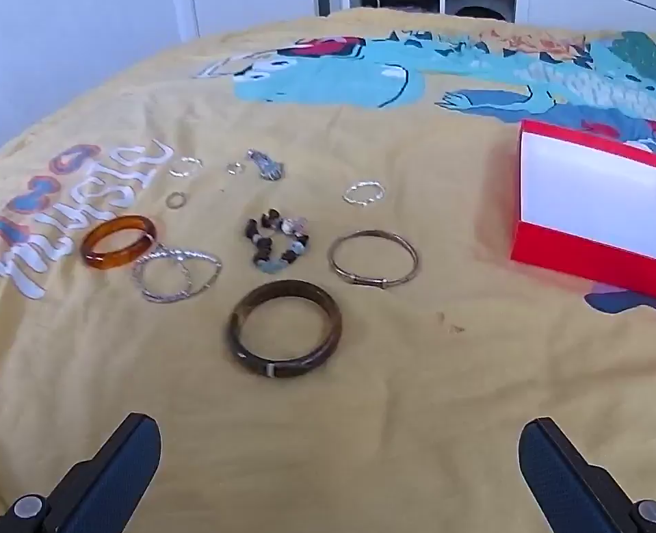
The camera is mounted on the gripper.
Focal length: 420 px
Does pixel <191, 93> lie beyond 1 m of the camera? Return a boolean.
False
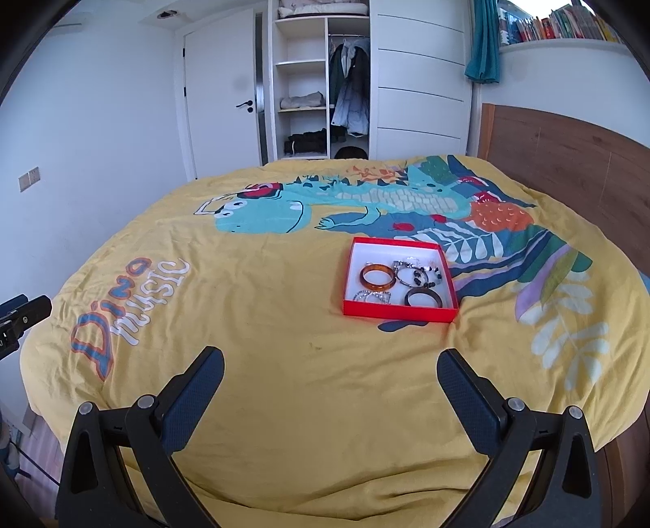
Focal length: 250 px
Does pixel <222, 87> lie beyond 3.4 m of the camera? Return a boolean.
False
